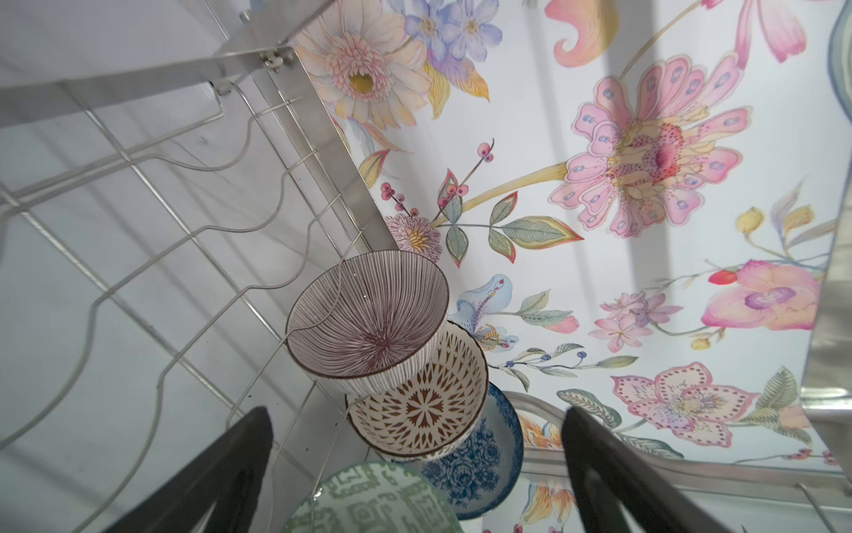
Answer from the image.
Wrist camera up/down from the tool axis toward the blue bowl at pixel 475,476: Down.
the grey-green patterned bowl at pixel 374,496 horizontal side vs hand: Left.
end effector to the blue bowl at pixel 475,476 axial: 0.095 meters.
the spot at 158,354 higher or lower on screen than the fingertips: Higher.
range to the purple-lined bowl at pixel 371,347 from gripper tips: 0.139 meters.
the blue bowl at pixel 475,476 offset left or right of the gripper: Right: 0.057 meters.
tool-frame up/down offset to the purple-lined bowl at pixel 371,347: Down: 0.075 meters.
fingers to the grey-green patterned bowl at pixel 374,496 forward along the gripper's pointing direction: 0.046 meters.
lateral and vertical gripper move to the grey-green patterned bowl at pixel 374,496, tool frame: Left: 0.025 meters / down: 0.135 meters.
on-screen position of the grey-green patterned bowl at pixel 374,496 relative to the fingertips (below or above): Below.
